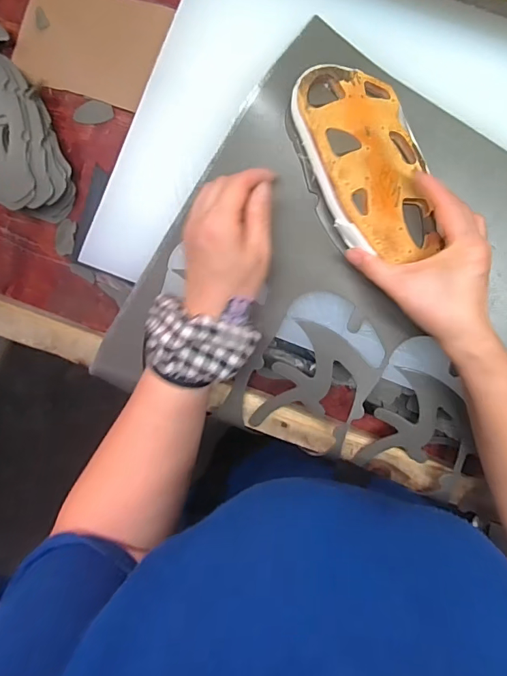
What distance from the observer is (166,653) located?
9.34 inches

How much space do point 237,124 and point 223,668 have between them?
1.172ft

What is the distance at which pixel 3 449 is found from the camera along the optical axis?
144.8 centimetres

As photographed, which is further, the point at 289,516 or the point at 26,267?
the point at 26,267

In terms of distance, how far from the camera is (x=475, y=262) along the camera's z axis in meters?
0.29

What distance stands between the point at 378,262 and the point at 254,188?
115 mm

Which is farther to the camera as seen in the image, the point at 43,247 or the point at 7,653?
the point at 43,247

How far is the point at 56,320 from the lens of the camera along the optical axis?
0.47 metres

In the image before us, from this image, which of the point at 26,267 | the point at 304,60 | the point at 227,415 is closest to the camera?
the point at 304,60

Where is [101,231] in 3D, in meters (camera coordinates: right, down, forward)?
(-0.142, -0.110, 0.428)

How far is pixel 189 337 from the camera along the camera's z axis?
0.32 metres

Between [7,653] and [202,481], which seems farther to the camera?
[202,481]

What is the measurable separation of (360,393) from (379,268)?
135 mm

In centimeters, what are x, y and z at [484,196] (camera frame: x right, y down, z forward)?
(22.1, -13.7, 35.9)

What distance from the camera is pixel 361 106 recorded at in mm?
327

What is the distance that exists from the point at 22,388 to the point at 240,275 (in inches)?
50.73

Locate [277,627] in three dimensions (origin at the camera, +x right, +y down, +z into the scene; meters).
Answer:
(0.016, 0.136, 0.240)

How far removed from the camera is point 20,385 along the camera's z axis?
4.670 feet

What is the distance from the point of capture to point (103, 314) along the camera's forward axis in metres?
0.49

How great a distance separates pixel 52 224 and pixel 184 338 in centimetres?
25.0

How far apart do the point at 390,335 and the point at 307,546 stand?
0.19 m

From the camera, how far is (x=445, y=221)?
0.29 metres

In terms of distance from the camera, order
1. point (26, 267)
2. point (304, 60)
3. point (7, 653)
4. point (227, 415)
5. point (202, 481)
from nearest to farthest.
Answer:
point (7, 653) < point (304, 60) < point (227, 415) < point (26, 267) < point (202, 481)
